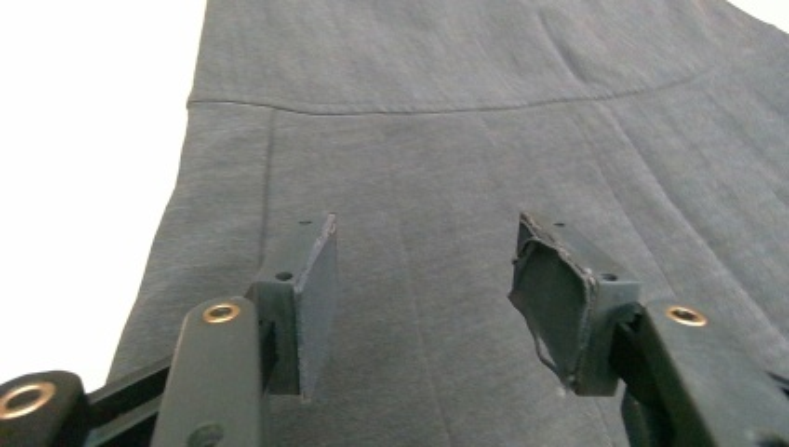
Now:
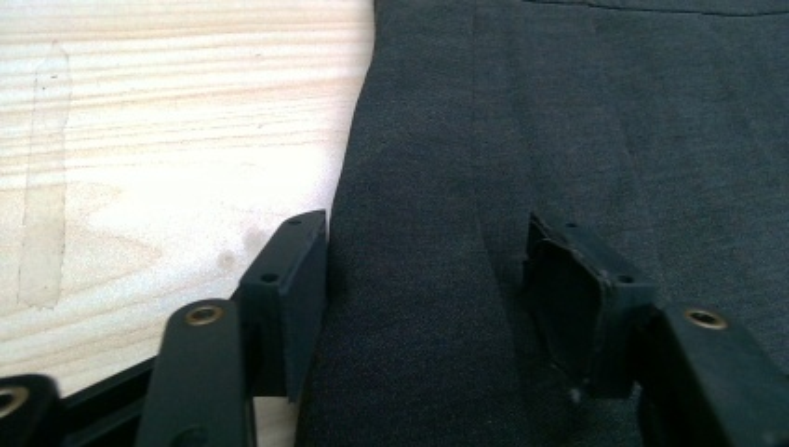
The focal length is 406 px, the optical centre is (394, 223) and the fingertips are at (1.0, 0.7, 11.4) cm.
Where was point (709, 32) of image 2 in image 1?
[484, 128]
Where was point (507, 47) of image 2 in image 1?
[303, 163]
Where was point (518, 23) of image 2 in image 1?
[314, 138]
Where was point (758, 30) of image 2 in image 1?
[526, 121]
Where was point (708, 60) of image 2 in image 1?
[480, 156]
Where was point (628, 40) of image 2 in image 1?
[413, 143]
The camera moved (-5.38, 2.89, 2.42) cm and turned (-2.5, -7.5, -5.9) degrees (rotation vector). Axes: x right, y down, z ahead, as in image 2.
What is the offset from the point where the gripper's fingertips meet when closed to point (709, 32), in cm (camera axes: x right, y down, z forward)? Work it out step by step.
Same point in image 1: (484, 128)
Lens distortion: small
With the camera's turn undone = (484, 128) rotated by (2.5, 7.5, 5.9) degrees = (554, 118)
Parallax in x = 554 - 709 = -155 px
Pixels from centre = 554 - 394 = 160 px
Depth = (focal length * move right - pixels from centre * move ahead) / parallax = (406 * (-5.38) - 160 * 2.42) / (-155) = (-2184.28 - 387.2) / (-155) = -2571.48 / (-155) = 16.6 cm
Right of the camera ~ 13.1 cm
Down from the camera ~ -7.9 cm
From the fingertips = (right, down, depth) - fingertips = (13.1, -7.9, 16.6) - (1.0, 0.7, 11.4) = (12.1, -8.6, 5.2) cm
If I closed now, would that point be between the fingertips? no
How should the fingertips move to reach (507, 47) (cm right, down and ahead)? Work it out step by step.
Same point in image 1: (303, 163)
Lens distortion: small
With the camera's turn undone = (303, 163) rotated by (2.5, 7.5, 5.9) degrees = (364, 140)
Parallax in x = 364 - 507 = -143 px
Pixels from centre = 364 - 394 = -30 px
Depth = (focal length * move right - pixels from centre * move ahead) / parallax = (406 * (-5.38) - (-30) * 2.42) / (-143) = (-2184.28 - (-72.6)) / (-143) = -2111.68 / (-143) = 14.8 cm
Right of the camera = (x - centre x) * depth / focal length = (507 - 394) * 14.8 / 406 = 4.1 cm
Down from the camera = (y - centre y) * depth / focal length = (47 - 223) * 14.8 / 406 = -6.4 cm
From the fingertips = (right, down, depth) - fingertips = (4.1, -6.4, 14.8) - (1.0, 0.7, 11.4) = (3.1, -7.1, 3.4) cm
If I closed now, would that point be between the fingertips? no
